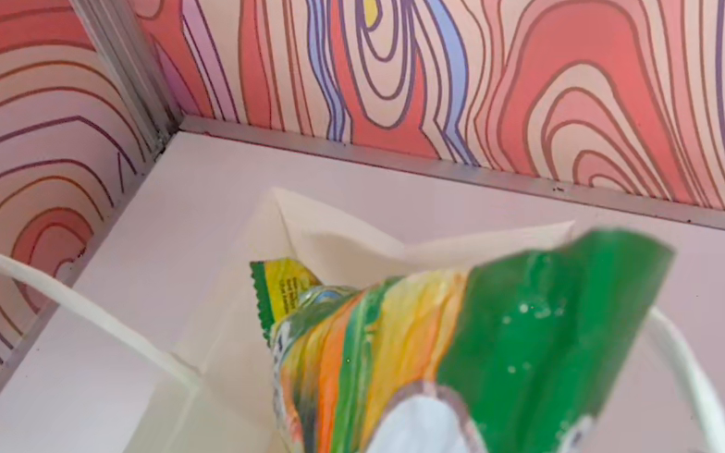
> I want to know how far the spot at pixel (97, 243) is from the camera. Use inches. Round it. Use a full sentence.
The distance between the lens and the spot at pixel (97, 243) is 25in.
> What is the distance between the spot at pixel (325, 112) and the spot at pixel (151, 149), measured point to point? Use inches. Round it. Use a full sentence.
The distance of the spot at pixel (325, 112) from the spot at pixel (151, 149) is about 9in.
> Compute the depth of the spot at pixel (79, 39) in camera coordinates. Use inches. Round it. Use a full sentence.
In camera coordinates, the spot at pixel (79, 39) has a depth of 25in.
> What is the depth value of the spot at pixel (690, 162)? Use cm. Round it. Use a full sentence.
From the lens, the spot at pixel (690, 162) is about 53cm away.
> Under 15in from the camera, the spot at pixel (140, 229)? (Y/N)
N.
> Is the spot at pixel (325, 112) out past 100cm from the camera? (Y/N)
N.
